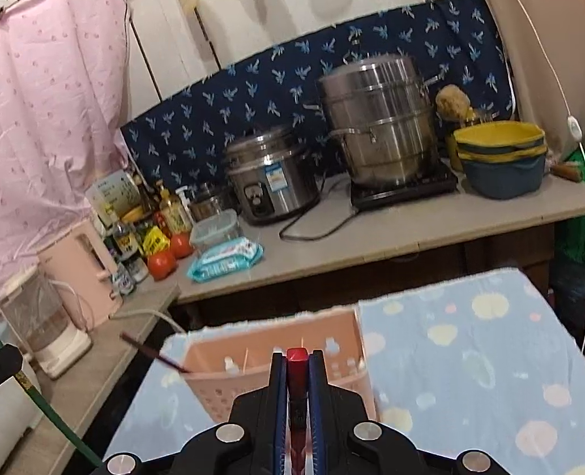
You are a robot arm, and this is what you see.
the point at (116, 174) observed depth: 126.1 centimeters
closer to camera (the point at (336, 285) vs the point at (229, 189)): the point at (336, 285)
spatial distance the point at (116, 174) to the point at (229, 189): 48.4 centimeters
the point at (28, 295)/the point at (190, 214) closer to camera: the point at (28, 295)
the point at (180, 417) distance from viewpoint: 45.0 centimeters
the point at (298, 383) camera distance: 11.1 centimeters
real distance the point at (190, 214) to the point at (180, 417): 88.6 centimeters
